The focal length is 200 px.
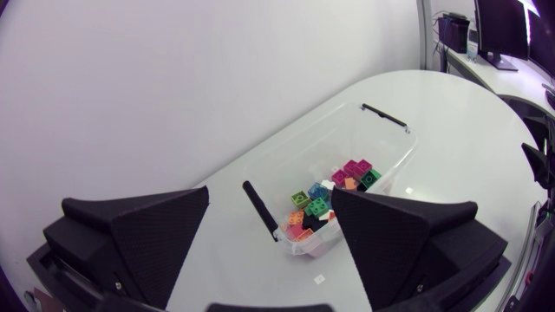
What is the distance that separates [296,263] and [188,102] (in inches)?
19.02

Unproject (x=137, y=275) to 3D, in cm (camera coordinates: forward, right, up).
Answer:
(4.4, -4.5, -4.6)

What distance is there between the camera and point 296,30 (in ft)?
1.860

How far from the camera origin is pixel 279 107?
0.670m

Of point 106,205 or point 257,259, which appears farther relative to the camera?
point 257,259

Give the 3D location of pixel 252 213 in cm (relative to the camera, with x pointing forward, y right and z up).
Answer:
(47.5, -4.2, -18.4)

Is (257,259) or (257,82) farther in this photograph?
(257,82)

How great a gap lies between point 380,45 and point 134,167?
115.5cm

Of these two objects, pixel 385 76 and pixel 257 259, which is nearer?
pixel 257 259

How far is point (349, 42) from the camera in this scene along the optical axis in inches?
27.18

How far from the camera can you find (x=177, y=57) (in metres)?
0.437

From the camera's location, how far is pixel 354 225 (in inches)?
3.30

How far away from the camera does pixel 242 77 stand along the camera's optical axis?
558mm

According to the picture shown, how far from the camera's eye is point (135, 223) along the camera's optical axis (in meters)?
0.049

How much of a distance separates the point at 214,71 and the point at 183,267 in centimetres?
53.8

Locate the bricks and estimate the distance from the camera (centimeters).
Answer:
[318,207], 38.5 centimeters

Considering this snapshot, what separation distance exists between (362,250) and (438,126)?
62.3 centimetres

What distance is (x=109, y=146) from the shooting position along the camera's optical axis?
427 mm

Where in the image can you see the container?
(381, 142)
